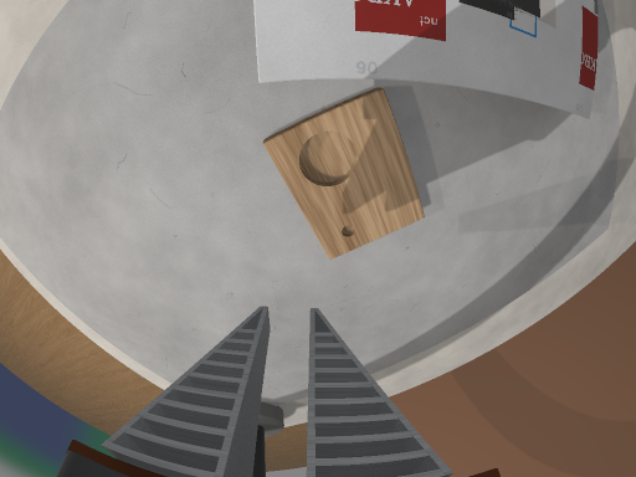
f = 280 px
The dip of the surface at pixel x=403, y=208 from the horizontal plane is 0°.
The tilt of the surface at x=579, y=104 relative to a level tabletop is 0°.
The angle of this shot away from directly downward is 34°.
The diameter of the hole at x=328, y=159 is 3 centimetres.
